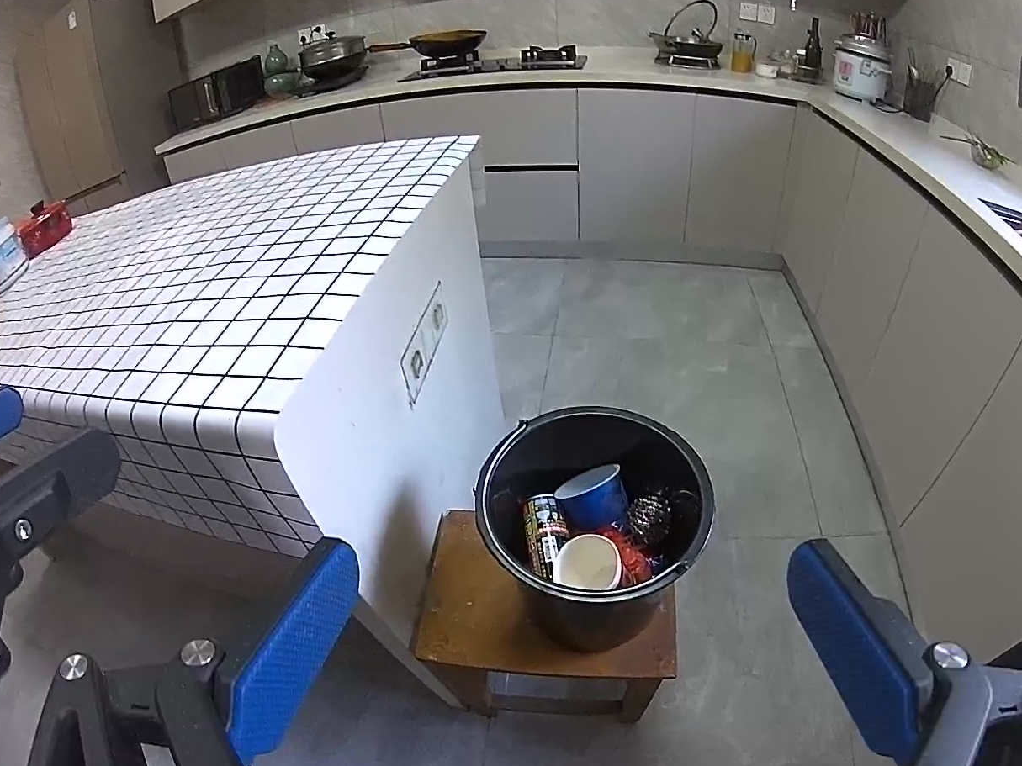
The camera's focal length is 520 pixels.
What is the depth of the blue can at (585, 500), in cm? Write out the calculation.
Physical size: about 7.8 cm
Opposite edges: (561, 508), (624, 490)
Apparent size = sqrt((624 - 561)^2 + (508 - 490)^2) = 66 px
Distance from the camera = focal length * physical size / apparent size = 520 * 7.8 / 66 = 61.5 cm
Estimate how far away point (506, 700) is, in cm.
95.3
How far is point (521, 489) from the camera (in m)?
0.604
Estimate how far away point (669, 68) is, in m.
1.678
